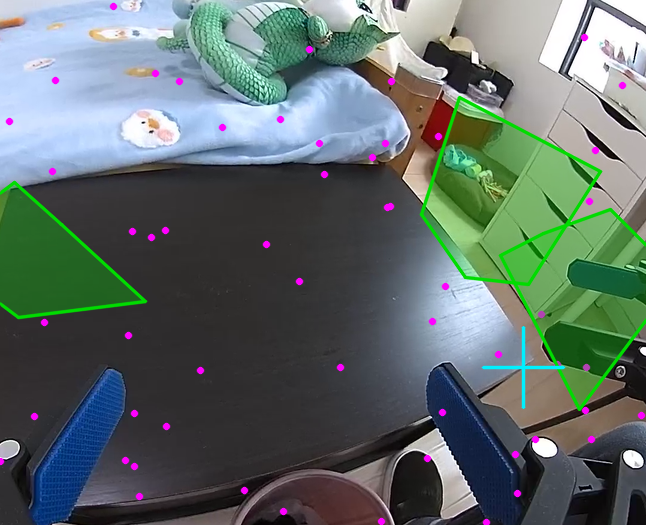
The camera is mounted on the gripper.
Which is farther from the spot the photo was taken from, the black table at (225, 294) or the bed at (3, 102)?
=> The bed.
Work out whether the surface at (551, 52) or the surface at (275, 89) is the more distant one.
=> The surface at (551, 52).
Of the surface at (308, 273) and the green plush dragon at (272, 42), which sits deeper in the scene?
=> The green plush dragon at (272, 42).
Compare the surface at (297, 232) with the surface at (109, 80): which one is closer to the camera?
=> The surface at (297, 232).
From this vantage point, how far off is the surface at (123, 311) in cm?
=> ~29.6 centimeters.
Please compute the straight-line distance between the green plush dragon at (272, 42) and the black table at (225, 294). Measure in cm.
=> ~42.7 centimeters.
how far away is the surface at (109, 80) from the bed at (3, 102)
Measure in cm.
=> ~21.9 centimeters.
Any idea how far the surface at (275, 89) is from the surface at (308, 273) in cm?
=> ~34.2 centimeters.
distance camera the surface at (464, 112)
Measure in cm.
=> ~146.1 centimeters.
